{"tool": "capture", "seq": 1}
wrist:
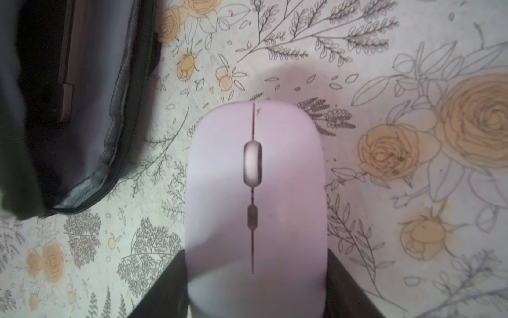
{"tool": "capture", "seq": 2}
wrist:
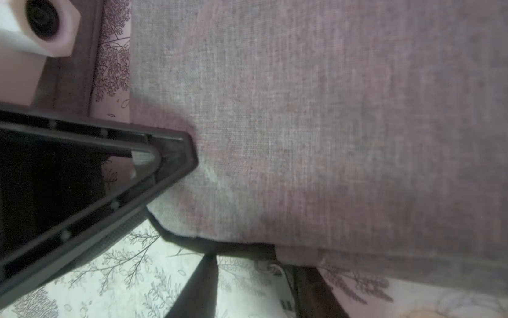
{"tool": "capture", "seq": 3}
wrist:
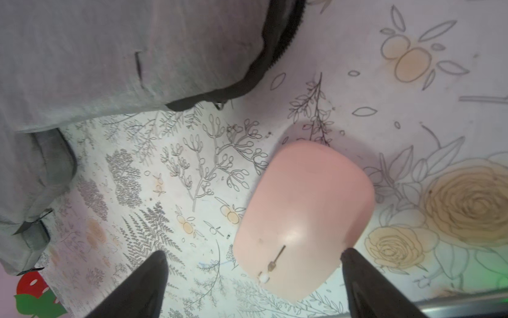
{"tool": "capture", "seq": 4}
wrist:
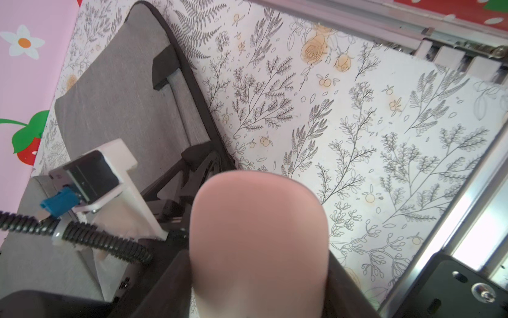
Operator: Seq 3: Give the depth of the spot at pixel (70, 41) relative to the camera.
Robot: It's about 0.116 m away.
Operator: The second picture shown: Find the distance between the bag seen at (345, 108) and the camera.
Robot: It's 0.072 m away.
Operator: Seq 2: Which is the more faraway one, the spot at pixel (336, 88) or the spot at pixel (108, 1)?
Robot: The spot at pixel (108, 1), it's more distant.
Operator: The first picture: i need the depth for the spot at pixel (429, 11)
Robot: About 0.099 m.
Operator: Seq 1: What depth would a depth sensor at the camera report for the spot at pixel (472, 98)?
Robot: The spot at pixel (472, 98) sits about 0.093 m away.
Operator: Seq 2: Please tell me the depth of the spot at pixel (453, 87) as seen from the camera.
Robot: Its depth is about 0.068 m.
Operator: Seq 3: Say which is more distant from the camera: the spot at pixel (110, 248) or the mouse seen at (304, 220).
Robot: I think the spot at pixel (110, 248).
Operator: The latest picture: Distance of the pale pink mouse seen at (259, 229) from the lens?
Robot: 0.078 m from the camera.
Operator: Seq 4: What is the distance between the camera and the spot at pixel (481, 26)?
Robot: Its depth is about 0.199 m.
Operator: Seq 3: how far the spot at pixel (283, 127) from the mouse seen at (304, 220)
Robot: 0.049 m
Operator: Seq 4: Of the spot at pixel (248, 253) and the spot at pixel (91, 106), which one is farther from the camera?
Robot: Looks like the spot at pixel (91, 106).
